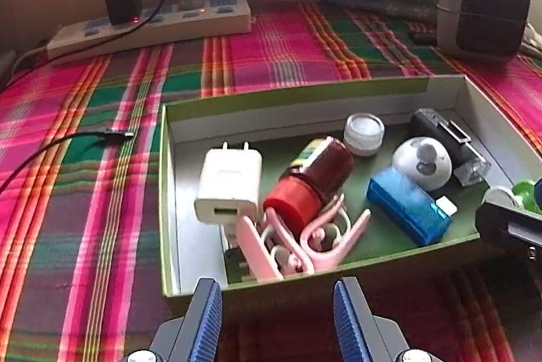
If you cut out the white rounded gadget and the white charger plug and pasted them in a row reversing their left-to-right order, which would be leftmost, the white charger plug or the white rounded gadget?
a) the white rounded gadget
b) the white charger plug
=> a)
Starting from the centre of the picture, which direction leads toward the white power strip, left or right?
a) left
b) right
=> a)
Pushing the white rounded gadget leftward: does that bring it nearer the image centre?
a) no
b) yes
=> b)
